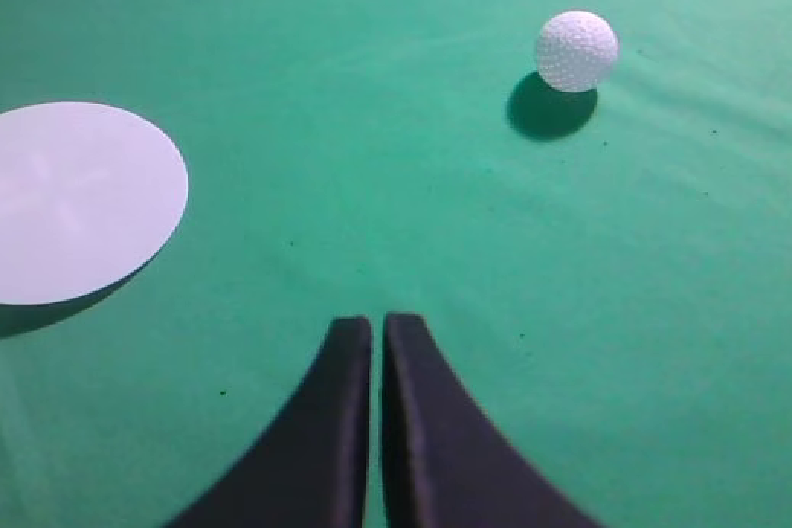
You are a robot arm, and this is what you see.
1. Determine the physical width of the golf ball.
4 cm.
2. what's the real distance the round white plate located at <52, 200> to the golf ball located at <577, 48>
25 cm.
